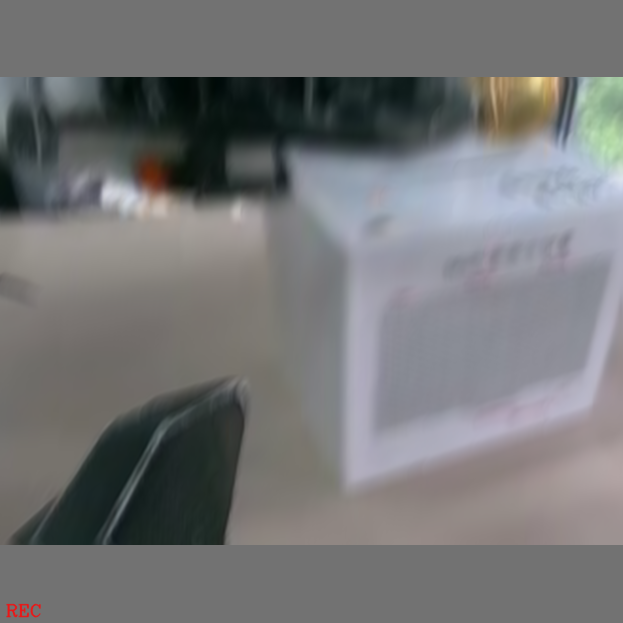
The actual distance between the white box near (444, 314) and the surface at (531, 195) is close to 75 millimetres.
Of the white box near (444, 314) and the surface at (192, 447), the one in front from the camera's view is the surface at (192, 447).
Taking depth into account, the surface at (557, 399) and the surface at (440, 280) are 116 millimetres apart.
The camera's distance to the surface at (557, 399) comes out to 395 millimetres.
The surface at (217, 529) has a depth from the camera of 91 millimetres.
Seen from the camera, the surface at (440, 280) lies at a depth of 335 millimetres.
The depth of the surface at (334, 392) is 363 millimetres.
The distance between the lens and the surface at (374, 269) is 320 millimetres.
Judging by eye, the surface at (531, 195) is 359 millimetres from the camera.
